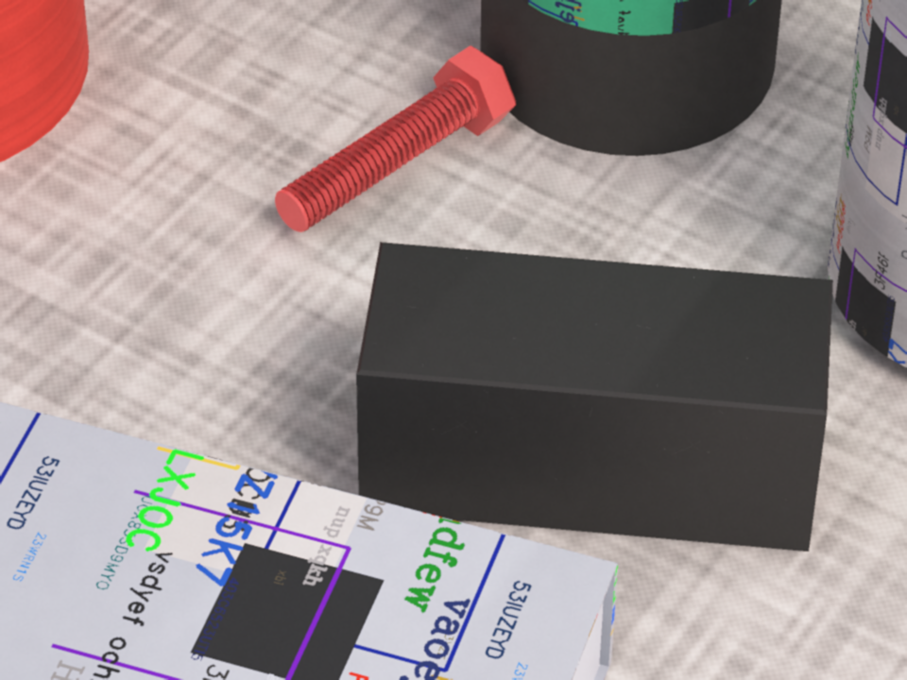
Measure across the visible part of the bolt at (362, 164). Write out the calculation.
Physical size ≈ 6.9 cm
Edge pixels: (282, 218), (503, 71)
Apparent size = √((503 − 282)² + (218 − 71)²) = 265 px
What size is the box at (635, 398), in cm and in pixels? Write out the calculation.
Physical size ≈ 10.1 cm
Edge pixels: (356, 374), (826, 416)
Apparent size = √((826 − 356)² + (416 − 374)²) = 472 px
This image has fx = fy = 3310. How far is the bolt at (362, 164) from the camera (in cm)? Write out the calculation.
Distance = focal length × physical size ÷ apparent size = 3310 × 6.9 ÷ 265 = 86.2 cm
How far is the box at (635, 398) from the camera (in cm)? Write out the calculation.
Distance = focal length × physical size ÷ apparent size = 3310 × 10.1 ÷ 472 = 70.8 cm
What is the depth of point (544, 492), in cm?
73.3
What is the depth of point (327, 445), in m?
0.76
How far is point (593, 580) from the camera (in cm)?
68.8
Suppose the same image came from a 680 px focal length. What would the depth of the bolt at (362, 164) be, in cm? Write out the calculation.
Distance = focal length × physical size ÷ apparent size = 680 × 6.9 ÷ 265 = 17.7 cm
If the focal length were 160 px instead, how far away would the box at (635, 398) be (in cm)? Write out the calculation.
Distance = focal length × physical size ÷ apparent size = 160 × 10.1 ÷ 472 = 3.4 cm
